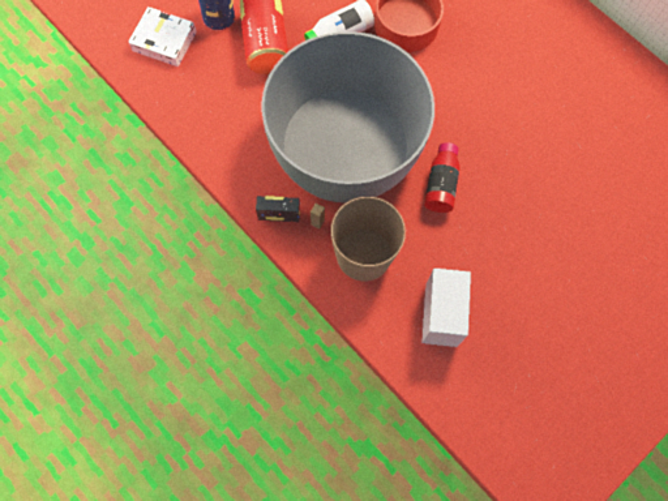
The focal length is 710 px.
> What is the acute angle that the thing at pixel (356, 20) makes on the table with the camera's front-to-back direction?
about 56 degrees
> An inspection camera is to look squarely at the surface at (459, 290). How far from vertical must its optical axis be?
about 0 degrees
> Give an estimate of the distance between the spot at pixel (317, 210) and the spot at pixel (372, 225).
about 0.09 m
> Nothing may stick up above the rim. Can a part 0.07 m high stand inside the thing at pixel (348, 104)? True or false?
true
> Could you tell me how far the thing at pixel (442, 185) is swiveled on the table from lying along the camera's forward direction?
about 9 degrees
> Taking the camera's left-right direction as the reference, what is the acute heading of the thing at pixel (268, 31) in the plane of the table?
about 82 degrees
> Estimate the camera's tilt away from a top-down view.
about 19 degrees
